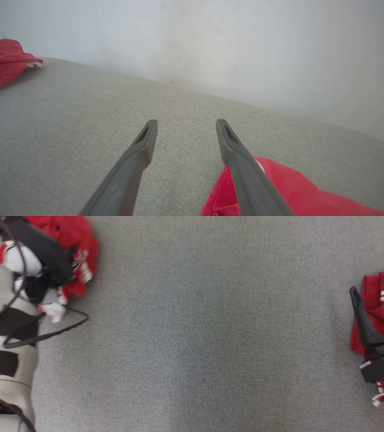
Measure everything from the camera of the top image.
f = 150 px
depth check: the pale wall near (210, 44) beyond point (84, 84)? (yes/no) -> yes
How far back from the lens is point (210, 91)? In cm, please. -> That's 50.5 cm.
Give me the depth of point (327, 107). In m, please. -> Around 0.403 m.
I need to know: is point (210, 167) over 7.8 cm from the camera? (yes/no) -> yes
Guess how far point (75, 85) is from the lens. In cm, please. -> The camera is 30.4 cm from point (75, 85).
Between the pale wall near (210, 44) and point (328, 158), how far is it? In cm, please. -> Around 35.5 cm.
